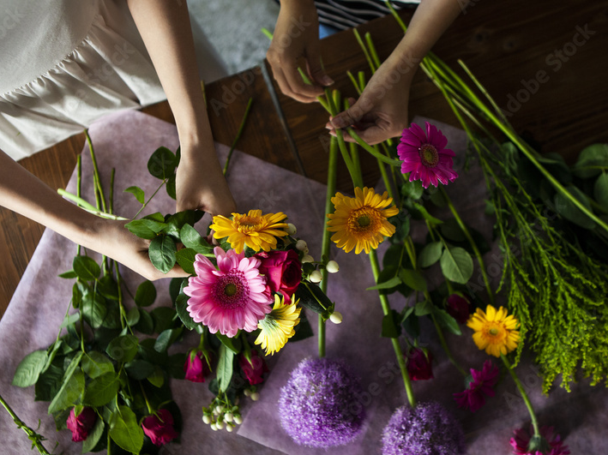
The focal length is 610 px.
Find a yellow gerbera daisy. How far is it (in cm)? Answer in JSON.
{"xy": [250, 230], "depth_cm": 62.7}
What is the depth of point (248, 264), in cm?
60.1
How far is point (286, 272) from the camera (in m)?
0.607
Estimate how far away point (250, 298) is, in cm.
60.8
